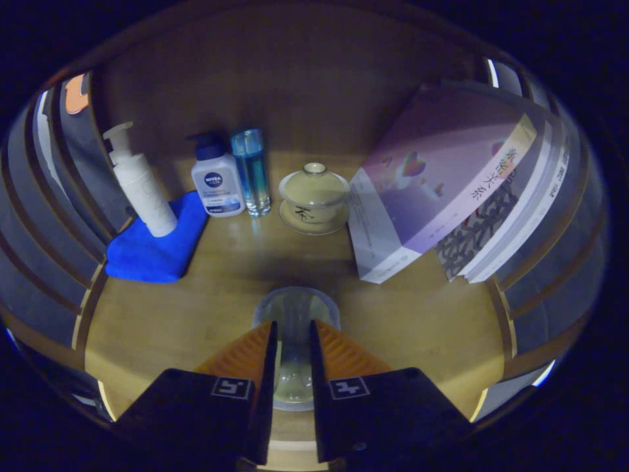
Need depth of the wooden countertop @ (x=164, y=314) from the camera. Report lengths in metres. The depth of the wooden countertop @ (x=164, y=314) is 0.163 m.
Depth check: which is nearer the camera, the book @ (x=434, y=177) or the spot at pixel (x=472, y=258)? Of the spot at pixel (x=472, y=258) and the book @ (x=434, y=177), the one nearer the lens is the book @ (x=434, y=177).
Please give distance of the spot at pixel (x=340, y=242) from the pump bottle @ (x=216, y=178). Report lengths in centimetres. The direct distance between the spot at pixel (x=340, y=242) and the pump bottle @ (x=216, y=178) works out to 17.2 cm.
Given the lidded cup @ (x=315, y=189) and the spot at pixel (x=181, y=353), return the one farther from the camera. Out of the lidded cup @ (x=315, y=189) and the spot at pixel (x=181, y=353), the one further from the camera is the lidded cup @ (x=315, y=189).
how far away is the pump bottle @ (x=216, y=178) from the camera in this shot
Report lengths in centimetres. The estimated depth of the pump bottle @ (x=216, y=178) from the camera is 22.2 cm.
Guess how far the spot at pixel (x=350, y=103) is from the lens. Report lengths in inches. Relative to the camera, the spot at pixel (x=350, y=103) sits at a depth of 7.6 in.
